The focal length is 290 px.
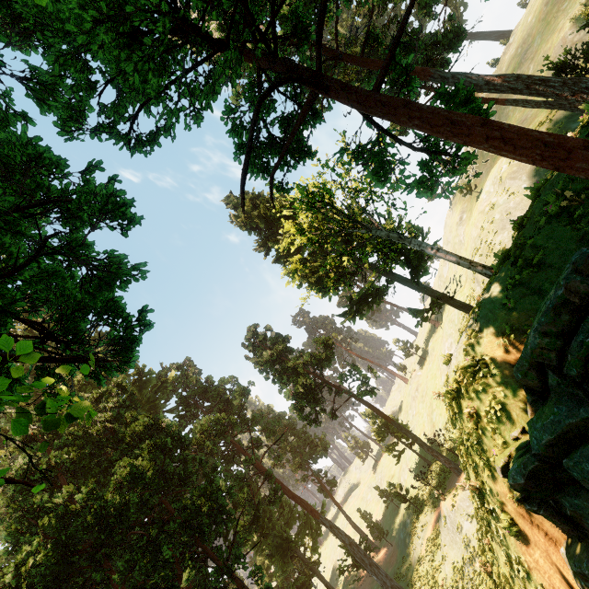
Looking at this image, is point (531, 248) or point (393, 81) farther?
point (531, 248)

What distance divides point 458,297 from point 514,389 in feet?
103

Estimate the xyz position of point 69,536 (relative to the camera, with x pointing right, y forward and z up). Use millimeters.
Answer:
(-12655, 16562, -13586)

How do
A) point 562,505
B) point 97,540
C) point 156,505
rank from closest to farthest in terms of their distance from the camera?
1. point 562,505
2. point 97,540
3. point 156,505

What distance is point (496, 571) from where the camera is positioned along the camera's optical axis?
480 inches

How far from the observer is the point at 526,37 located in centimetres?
4056

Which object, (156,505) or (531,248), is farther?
(156,505)

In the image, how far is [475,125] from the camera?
6035 mm

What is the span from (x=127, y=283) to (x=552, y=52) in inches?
1665

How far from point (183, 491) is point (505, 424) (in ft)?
73.8

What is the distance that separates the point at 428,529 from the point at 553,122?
37.8m

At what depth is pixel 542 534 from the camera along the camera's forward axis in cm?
923

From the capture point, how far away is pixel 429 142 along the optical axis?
33.1 feet

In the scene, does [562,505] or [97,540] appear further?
[97,540]

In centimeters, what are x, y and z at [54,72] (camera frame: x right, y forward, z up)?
(-750, 921, 695)

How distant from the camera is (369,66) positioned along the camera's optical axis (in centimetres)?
1825

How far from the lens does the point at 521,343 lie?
9398 millimetres

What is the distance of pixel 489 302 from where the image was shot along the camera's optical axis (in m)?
10.6

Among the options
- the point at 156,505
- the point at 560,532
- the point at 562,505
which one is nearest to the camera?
the point at 562,505

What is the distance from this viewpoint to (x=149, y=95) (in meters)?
9.46

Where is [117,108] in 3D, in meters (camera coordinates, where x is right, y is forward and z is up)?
(-5.78, 9.60, 6.08)

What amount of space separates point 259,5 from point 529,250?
13.4 meters

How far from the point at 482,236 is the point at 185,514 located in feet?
119
